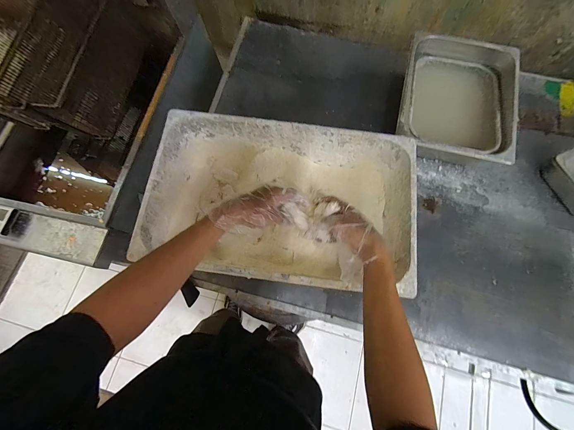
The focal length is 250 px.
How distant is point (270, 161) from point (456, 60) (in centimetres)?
60.0

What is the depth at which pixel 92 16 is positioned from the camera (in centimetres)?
63.8

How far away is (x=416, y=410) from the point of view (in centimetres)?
27.9

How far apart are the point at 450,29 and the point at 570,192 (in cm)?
78.3

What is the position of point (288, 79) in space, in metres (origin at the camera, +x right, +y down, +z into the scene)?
(0.005, -0.405, 0.741)

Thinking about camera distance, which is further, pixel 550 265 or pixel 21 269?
pixel 21 269

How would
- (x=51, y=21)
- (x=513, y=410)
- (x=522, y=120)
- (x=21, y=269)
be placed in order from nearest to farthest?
(x=51, y=21)
(x=522, y=120)
(x=513, y=410)
(x=21, y=269)

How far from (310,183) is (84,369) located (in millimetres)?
510

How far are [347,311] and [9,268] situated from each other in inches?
87.21

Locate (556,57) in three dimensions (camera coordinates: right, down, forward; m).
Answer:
(1.098, -0.641, 1.007)

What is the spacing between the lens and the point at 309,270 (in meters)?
0.54

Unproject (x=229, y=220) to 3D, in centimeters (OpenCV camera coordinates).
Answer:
(-8.6, 0.8, 36.9)

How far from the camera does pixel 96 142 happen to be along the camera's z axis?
0.79 metres

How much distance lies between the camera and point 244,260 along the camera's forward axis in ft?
1.73

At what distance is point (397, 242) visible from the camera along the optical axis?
507 millimetres

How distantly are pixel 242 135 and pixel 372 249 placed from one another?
0.39m

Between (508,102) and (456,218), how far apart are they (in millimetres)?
310

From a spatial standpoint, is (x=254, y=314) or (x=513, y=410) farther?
(x=513, y=410)

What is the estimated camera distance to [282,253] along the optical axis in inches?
22.32

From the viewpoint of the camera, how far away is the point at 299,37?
765 mm

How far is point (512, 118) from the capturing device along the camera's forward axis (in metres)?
0.59

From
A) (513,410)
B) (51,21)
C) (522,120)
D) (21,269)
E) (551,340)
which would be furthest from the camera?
(21,269)

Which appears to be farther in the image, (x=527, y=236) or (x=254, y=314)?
(x=254, y=314)
